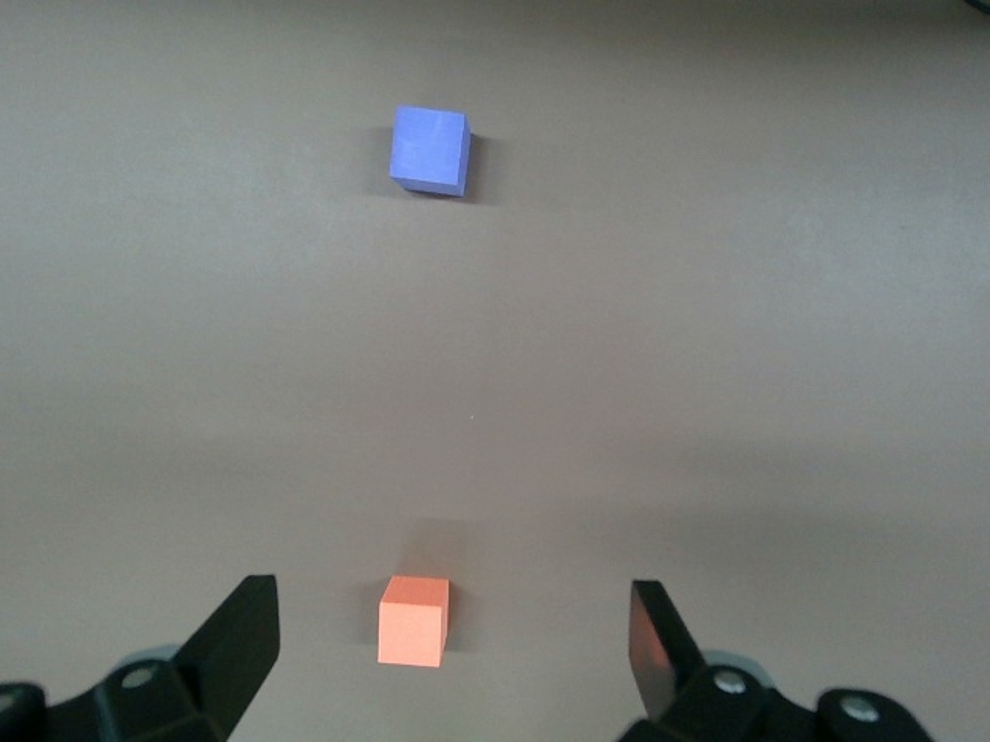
Tell me how wide the orange block near x=413, y=603 is.
Answer:
6.4 centimeters.
how far is it the orange block near x=413, y=603 to the blue block near x=430, y=139
Answer:
42.5 centimeters.
